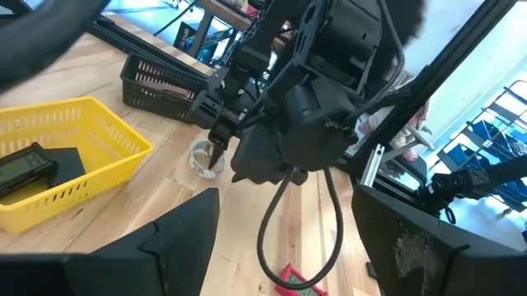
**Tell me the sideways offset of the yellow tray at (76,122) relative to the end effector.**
left by 24.6cm

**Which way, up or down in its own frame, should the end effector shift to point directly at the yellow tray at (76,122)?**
down

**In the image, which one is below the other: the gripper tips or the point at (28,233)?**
the point at (28,233)

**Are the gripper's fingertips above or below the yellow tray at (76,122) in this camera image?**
below

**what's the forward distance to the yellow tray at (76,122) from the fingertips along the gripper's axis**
22.3cm

